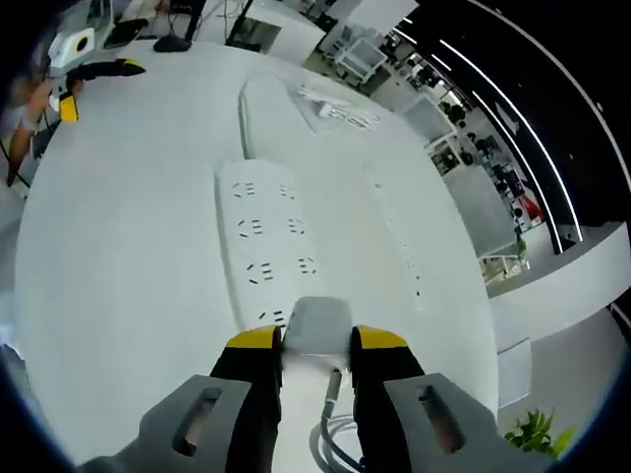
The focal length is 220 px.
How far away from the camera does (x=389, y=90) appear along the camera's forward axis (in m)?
2.228

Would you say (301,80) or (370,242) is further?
(301,80)

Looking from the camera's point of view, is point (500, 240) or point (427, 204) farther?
point (500, 240)

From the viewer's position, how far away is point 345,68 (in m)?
2.238

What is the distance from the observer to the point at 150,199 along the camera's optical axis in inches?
6.66

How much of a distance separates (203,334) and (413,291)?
0.327 meters

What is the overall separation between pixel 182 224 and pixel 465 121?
4588mm

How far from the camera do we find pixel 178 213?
184mm

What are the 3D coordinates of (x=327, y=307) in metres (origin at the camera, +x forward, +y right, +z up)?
(0.114, 0.006, -0.039)

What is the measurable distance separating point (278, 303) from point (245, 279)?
0.115 ft

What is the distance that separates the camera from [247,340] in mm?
87

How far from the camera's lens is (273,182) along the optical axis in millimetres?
228

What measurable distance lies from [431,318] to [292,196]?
0.330 metres

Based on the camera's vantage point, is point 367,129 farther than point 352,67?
No

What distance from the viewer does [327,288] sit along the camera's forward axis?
247 millimetres

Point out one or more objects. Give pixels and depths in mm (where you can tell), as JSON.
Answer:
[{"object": "charger", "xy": [317, 324], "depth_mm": 101}, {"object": "power strip", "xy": [263, 240], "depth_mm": 194}, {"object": "worktop", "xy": [126, 246]}]

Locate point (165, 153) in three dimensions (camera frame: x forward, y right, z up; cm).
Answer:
(19.5, -17.7, 9.8)

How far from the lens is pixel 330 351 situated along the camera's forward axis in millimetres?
85
